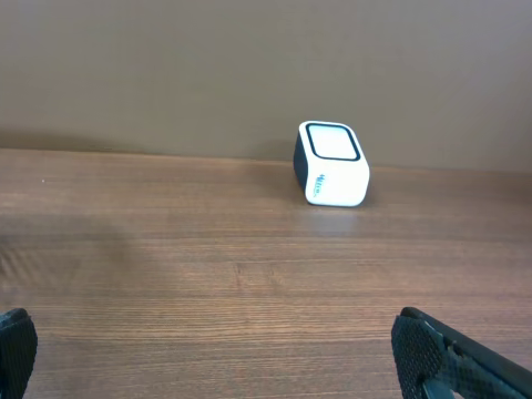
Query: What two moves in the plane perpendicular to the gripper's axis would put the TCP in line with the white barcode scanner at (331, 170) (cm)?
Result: 15.8 centimeters to the right, then 10.8 centimeters down.
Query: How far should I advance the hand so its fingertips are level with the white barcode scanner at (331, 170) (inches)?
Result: About 15.4 inches.
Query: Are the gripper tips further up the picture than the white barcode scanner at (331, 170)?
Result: No.
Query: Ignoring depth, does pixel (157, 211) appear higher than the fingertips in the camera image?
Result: Yes.
